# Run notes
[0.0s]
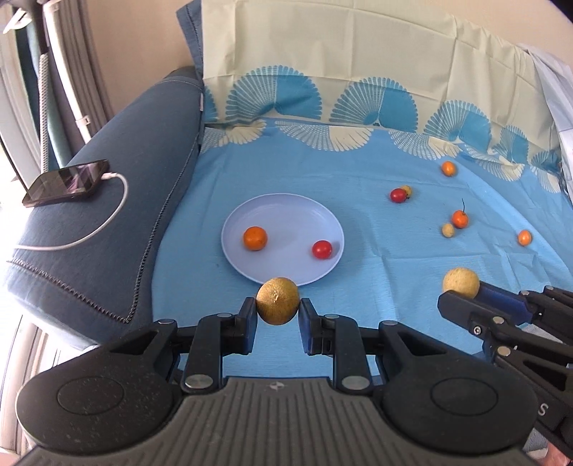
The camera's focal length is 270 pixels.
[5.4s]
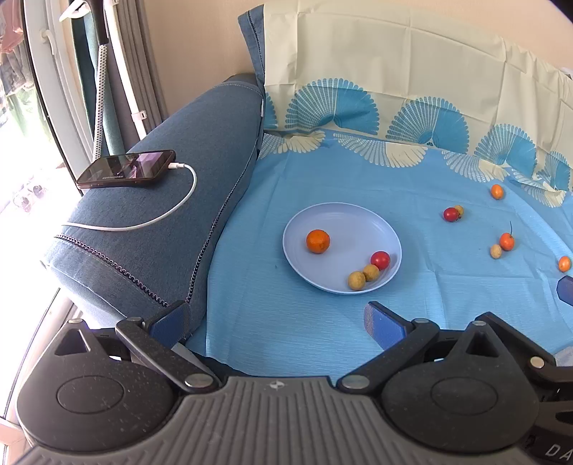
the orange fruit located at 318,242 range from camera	42 centimetres
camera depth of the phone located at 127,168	33 centimetres
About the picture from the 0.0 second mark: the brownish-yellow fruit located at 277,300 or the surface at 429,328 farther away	the surface at 429,328
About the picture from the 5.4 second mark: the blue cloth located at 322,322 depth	35 centimetres
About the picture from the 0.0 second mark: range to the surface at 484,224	48 centimetres
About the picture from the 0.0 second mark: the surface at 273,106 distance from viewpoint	66 centimetres
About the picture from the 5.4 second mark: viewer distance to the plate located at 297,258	42 centimetres
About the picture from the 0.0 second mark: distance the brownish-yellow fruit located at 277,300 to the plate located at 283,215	34 centimetres
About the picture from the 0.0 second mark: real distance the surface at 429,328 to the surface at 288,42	70 centimetres
